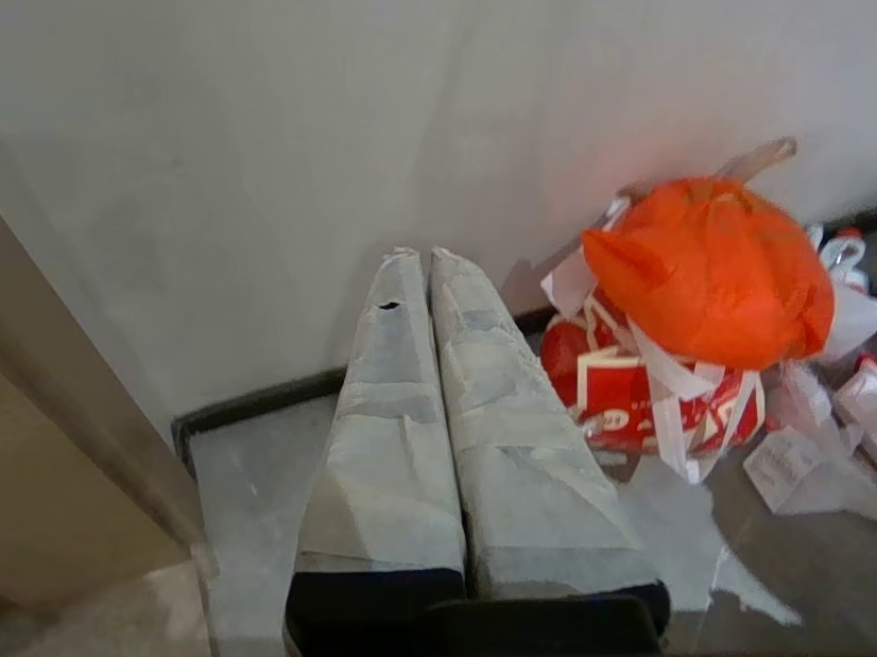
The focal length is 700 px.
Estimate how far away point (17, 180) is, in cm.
49.1
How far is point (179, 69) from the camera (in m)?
0.459
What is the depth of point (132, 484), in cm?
58.6
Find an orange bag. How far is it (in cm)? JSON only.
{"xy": [705, 263], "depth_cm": 60.7}
